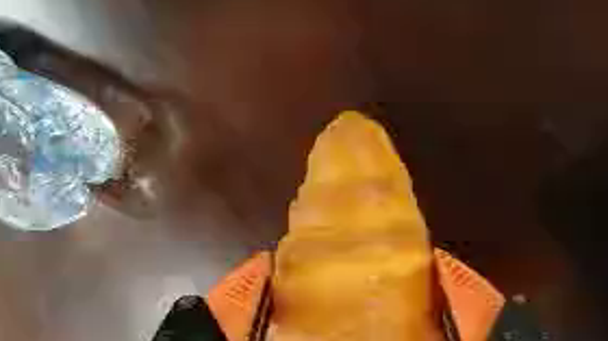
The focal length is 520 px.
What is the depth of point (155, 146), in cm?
24.4
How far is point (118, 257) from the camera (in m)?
0.258
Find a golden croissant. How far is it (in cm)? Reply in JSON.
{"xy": [357, 333], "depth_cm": 16.5}
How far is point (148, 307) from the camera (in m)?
0.254
